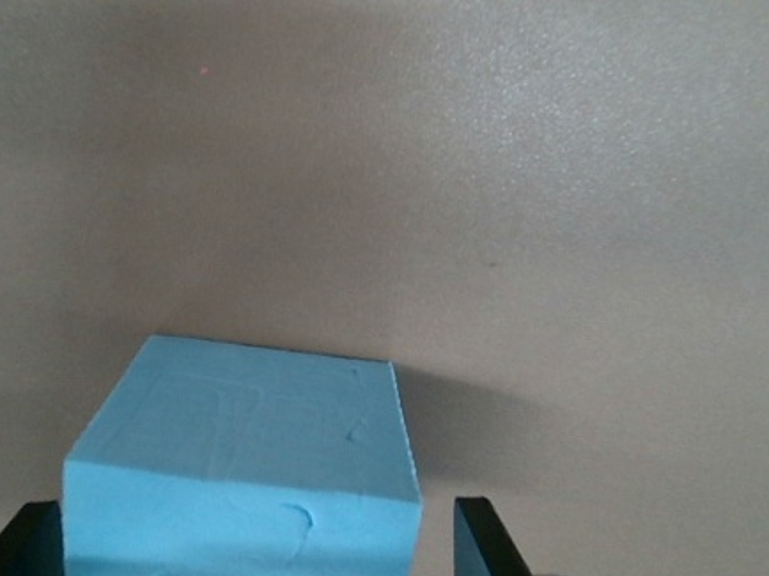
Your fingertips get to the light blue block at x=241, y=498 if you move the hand 0 millimetres left, 26 millimetres up and 46 millimetres back.
